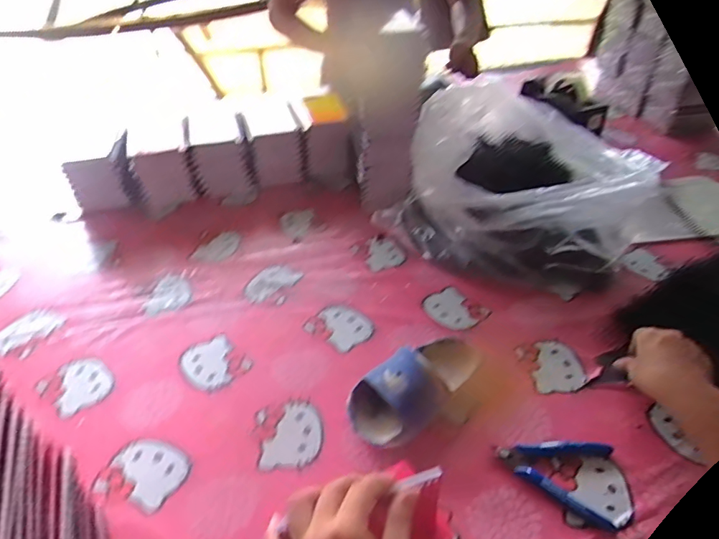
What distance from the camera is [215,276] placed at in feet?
2.466

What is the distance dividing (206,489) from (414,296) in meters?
0.365

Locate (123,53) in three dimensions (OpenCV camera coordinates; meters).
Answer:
(-0.833, -0.762, 1.784)

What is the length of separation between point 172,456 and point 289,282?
292 mm

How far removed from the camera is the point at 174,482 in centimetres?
50.0

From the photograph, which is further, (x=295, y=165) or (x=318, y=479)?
(x=295, y=165)

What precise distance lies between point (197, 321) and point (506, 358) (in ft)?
1.296

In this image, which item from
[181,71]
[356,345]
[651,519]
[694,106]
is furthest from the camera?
[181,71]

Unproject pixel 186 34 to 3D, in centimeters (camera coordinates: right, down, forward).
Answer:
(-59.6, -81.1, 174.2)

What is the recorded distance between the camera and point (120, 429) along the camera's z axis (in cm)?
54.8

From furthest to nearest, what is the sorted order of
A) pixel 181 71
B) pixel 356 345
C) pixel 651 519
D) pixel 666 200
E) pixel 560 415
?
pixel 181 71 > pixel 666 200 > pixel 356 345 > pixel 560 415 > pixel 651 519

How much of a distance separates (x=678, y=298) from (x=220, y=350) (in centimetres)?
59.5

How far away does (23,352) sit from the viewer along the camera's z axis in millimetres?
639

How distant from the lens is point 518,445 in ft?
1.710

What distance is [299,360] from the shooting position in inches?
24.68

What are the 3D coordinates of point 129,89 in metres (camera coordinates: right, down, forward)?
(-0.847, -0.662, 1.864)

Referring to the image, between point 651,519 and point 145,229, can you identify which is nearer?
point 651,519

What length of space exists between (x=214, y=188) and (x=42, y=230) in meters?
0.287

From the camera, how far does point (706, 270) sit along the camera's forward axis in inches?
25.56

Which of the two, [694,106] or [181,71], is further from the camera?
[181,71]

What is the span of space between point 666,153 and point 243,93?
56.02 inches

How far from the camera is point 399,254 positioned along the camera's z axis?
77.3cm

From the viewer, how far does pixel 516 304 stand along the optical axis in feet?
2.234
